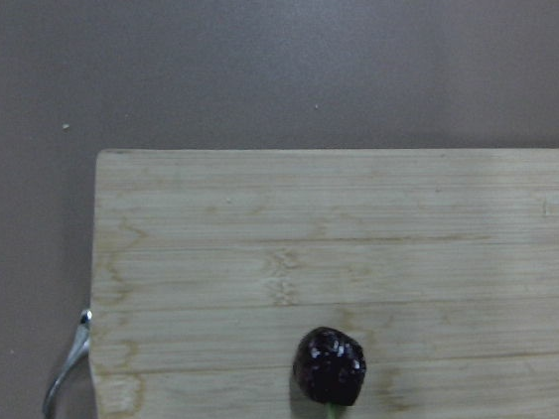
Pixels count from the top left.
The cherry at <330, 365> — depth, in metres? A rough figure will do. Tell me briefly.
Depth: 0.16 meters.
From the point at <22, 97>, how far is the point at <123, 181>, in metres? A rough figure will do. Tell me briefly.
About 0.07 meters, straight-line.
How far from the camera would you say the point at <204, 111> is, in metres? A rough figure will do. Tell me briefly.
Maybe 0.21 meters.
